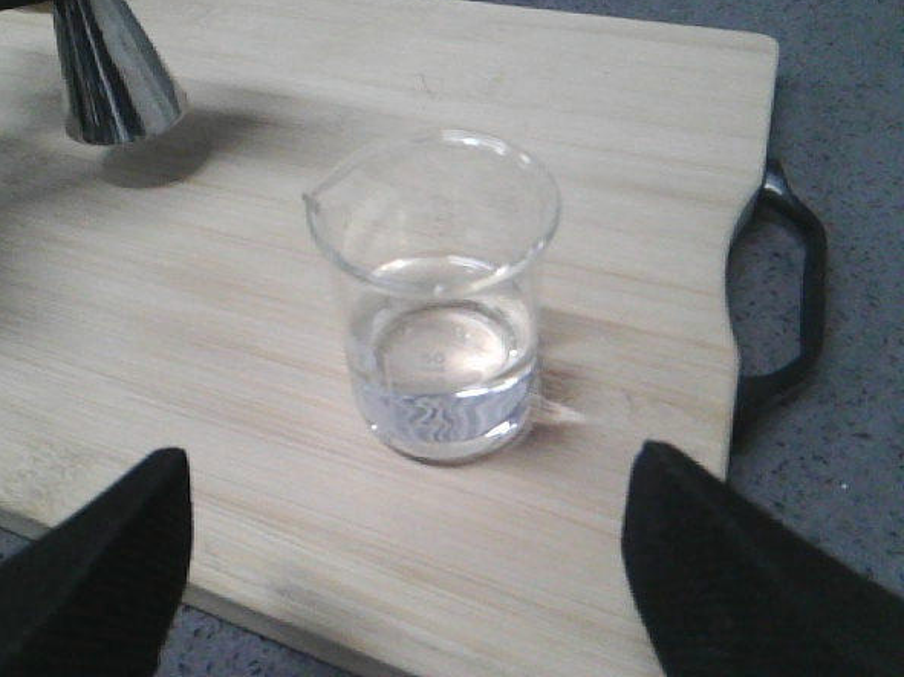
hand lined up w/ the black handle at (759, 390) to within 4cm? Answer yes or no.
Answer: No
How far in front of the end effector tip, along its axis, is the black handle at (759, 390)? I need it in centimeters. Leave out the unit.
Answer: 6.9
